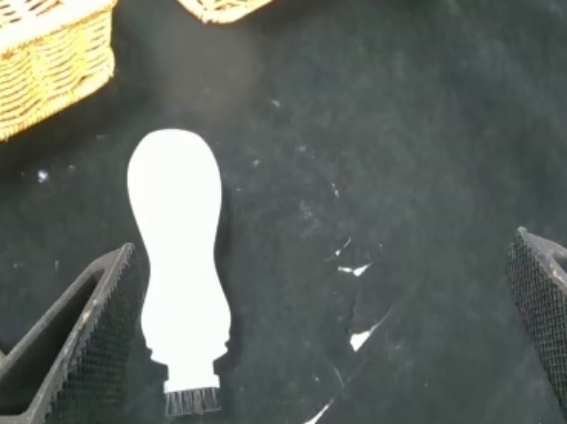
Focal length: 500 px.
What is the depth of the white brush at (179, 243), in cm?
26.1
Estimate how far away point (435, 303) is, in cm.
31.8
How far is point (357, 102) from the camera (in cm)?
35.5
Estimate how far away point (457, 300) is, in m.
0.325
